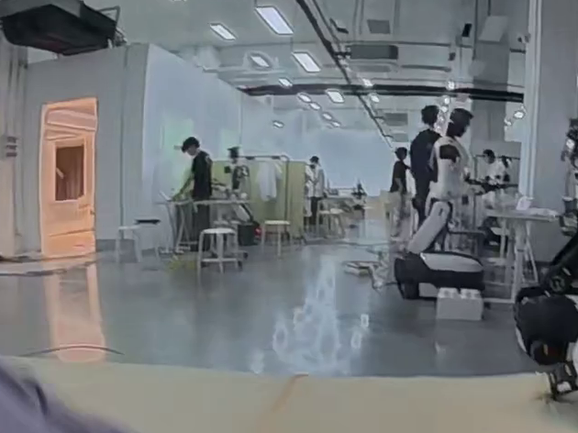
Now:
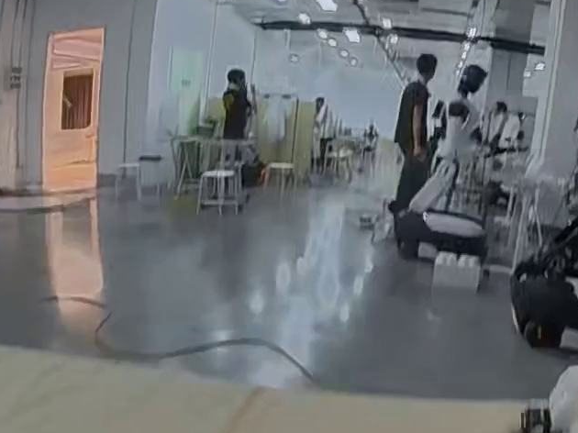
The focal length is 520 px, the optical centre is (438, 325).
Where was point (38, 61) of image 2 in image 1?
[32, 130]
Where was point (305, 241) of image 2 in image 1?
[303, 294]
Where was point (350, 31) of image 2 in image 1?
[333, 92]
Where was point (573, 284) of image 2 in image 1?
[574, 300]
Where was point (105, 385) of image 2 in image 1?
[146, 381]
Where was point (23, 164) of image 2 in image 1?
[21, 232]
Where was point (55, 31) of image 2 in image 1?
[48, 101]
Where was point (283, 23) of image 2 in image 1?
[266, 88]
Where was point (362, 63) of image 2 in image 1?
[345, 125]
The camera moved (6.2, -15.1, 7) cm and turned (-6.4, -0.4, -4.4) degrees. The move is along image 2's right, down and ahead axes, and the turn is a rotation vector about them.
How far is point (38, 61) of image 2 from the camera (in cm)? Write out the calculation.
Same point in image 1: (32, 130)
Lens distortion: too large to triangulate
Estimated depth ≈ 520.6 cm
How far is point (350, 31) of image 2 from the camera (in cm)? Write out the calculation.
Same point in image 1: (333, 92)
Lens distortion: too large to triangulate
Estimated depth ≈ 627.7 cm
